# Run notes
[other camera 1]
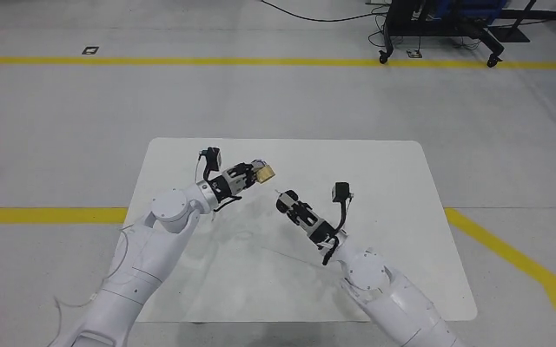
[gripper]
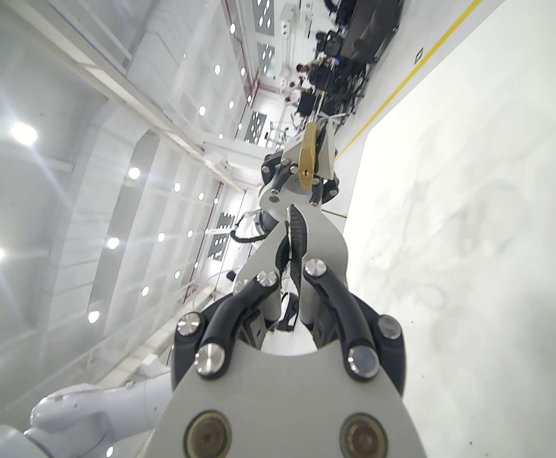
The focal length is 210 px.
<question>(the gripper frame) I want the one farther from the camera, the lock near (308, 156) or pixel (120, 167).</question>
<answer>Pixel (120, 167) is deeper.</answer>
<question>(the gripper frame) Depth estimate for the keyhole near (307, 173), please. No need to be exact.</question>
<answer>19 cm or so.</answer>
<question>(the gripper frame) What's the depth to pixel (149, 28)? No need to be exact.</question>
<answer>Somewhere near 328 cm.</answer>
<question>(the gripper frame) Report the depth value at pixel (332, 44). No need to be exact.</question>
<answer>I'd say 366 cm.</answer>
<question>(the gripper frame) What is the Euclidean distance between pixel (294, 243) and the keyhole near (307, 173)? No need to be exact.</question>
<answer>About 10 cm, straight-line.</answer>
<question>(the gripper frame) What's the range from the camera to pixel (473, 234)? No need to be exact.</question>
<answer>21 cm or so.</answer>
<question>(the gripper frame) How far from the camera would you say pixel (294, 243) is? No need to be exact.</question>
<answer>I'd estimate 11 cm.</answer>
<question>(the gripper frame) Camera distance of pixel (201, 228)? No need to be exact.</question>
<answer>Pixel (201, 228) sits about 660 cm away.</answer>
